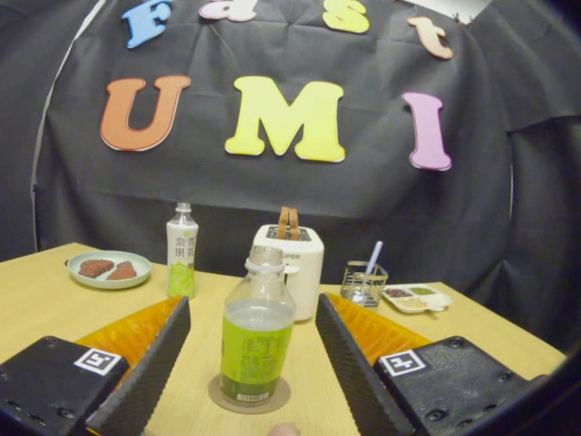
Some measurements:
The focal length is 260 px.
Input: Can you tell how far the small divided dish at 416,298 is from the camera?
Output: ~50.5 cm
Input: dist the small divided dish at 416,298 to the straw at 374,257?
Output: ~15.4 cm
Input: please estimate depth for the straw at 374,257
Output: ~53.9 cm
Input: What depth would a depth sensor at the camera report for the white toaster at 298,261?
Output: ~40.9 cm
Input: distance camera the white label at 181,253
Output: ~43.8 cm
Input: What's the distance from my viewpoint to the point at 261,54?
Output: ~64.0 cm
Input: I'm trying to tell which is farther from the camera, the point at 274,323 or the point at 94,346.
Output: the point at 274,323
